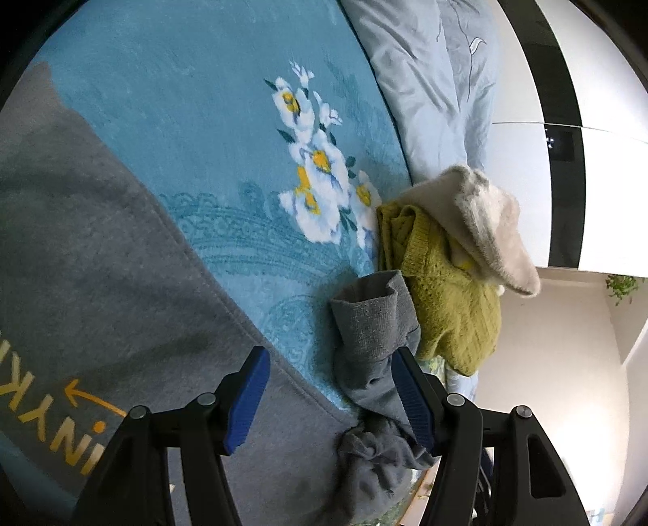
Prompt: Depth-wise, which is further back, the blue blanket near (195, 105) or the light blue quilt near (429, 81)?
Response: The light blue quilt

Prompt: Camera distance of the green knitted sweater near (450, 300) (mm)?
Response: 284 mm

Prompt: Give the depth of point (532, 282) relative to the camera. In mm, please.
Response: 263 mm

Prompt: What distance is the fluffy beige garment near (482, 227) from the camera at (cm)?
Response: 21.2 cm

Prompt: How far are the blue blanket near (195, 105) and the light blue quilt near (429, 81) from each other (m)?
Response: 0.429 m

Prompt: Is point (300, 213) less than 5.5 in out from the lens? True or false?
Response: False

